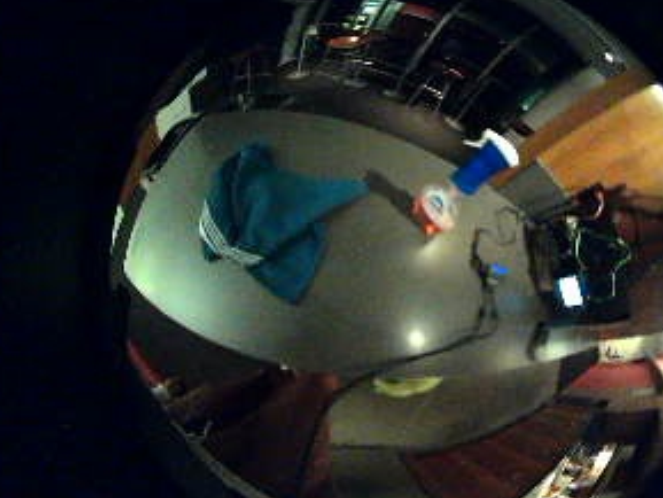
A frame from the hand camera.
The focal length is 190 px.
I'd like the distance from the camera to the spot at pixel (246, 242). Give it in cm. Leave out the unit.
33.6
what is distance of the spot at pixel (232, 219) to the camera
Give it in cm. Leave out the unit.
34.6
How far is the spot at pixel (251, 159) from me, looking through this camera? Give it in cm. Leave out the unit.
39.9
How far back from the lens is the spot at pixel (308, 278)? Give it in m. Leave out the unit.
0.331
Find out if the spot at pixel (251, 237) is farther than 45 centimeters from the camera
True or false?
false
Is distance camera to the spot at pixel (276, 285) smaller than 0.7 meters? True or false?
true
